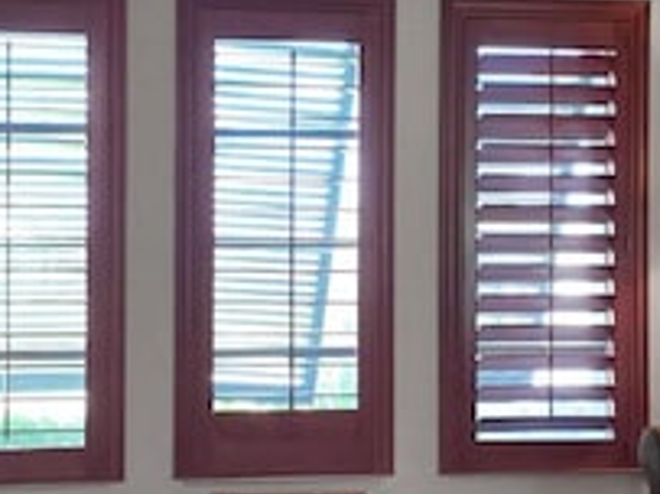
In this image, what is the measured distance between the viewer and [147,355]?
161 inches

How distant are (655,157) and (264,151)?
1428 mm

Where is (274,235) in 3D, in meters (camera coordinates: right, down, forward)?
(-0.19, -0.04, 4.18)

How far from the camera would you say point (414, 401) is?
14.0ft

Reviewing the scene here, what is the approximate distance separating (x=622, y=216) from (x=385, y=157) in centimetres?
89

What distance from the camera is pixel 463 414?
4.28 meters

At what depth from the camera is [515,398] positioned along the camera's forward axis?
14.2ft

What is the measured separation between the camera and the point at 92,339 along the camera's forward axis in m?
4.06

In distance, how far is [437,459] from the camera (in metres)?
4.29

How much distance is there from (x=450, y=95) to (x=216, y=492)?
63.3 inches

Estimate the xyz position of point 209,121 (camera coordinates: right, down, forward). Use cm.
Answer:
(-42, -43, 413)

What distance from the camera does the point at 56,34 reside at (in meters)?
4.05

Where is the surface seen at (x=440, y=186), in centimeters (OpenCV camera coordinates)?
(39, -21, 428)

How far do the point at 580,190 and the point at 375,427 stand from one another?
1.12 meters

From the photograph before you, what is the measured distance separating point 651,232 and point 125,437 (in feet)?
6.61

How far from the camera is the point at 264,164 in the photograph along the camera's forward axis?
4.18 m

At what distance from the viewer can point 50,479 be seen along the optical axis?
403 centimetres

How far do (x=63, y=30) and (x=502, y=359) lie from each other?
6.26 feet
